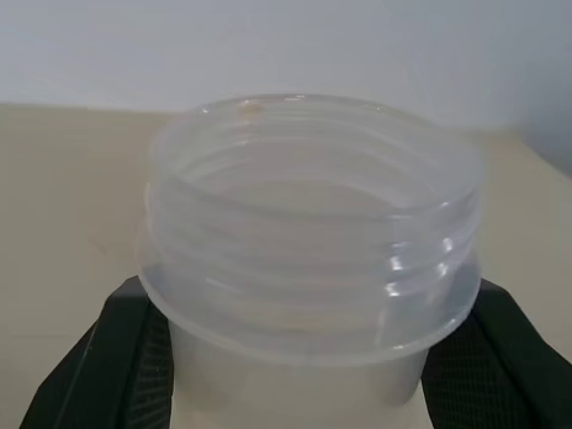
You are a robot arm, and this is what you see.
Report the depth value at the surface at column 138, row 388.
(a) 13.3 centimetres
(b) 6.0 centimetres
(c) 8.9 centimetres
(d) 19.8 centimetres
(b) 6.0 centimetres
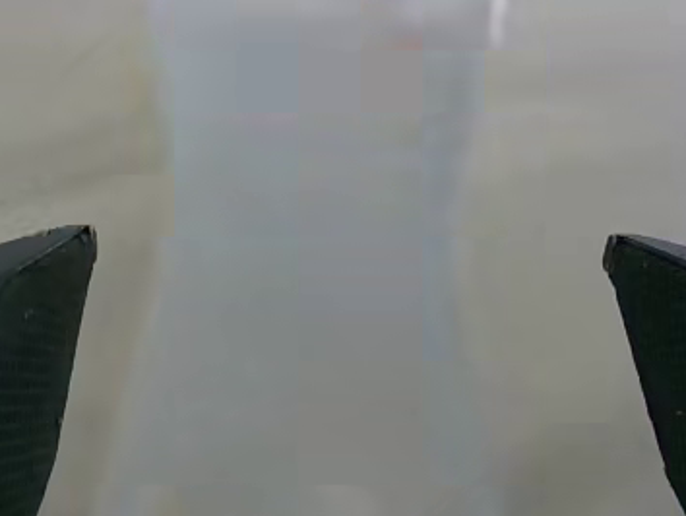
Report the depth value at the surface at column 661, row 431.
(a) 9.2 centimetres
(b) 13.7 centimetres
(a) 9.2 centimetres
